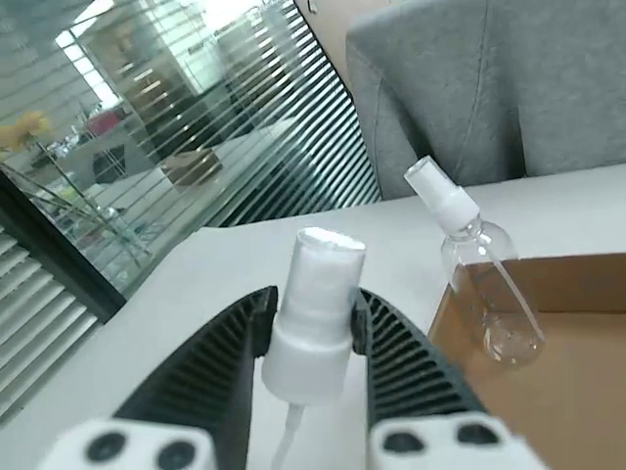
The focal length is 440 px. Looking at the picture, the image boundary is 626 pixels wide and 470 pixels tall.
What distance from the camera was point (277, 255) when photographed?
63.0 cm

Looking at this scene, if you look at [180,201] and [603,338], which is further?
[180,201]

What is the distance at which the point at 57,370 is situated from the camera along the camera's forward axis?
2.130 feet

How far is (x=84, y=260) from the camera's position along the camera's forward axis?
0.701 metres

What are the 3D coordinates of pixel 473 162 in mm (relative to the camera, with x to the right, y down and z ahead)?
(193, -93, 559)

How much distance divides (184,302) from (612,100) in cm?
56.9

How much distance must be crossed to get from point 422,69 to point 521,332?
312mm

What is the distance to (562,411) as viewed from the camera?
27.6cm

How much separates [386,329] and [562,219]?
38.7 centimetres

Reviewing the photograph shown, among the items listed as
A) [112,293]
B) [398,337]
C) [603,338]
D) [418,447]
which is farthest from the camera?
[112,293]

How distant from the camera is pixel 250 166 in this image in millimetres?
1005

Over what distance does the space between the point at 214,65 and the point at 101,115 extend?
28.5 cm

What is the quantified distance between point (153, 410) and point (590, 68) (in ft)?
1.510

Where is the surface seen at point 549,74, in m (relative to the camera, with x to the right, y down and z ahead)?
(0.217, -0.153, 0.421)

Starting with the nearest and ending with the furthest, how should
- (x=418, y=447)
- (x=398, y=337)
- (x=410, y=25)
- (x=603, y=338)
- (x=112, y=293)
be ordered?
(x=418, y=447) → (x=398, y=337) → (x=603, y=338) → (x=410, y=25) → (x=112, y=293)

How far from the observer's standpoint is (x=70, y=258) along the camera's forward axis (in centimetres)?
68.3

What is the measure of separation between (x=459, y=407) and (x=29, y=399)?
2.353 feet

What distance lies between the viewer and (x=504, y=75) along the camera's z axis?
446mm

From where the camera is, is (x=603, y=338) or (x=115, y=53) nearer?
(x=603, y=338)

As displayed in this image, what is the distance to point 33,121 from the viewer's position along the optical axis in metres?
0.686

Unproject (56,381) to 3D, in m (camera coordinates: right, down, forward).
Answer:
(-0.374, 0.206, 0.625)

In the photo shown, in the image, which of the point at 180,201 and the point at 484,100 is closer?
the point at 484,100

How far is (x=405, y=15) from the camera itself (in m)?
0.454
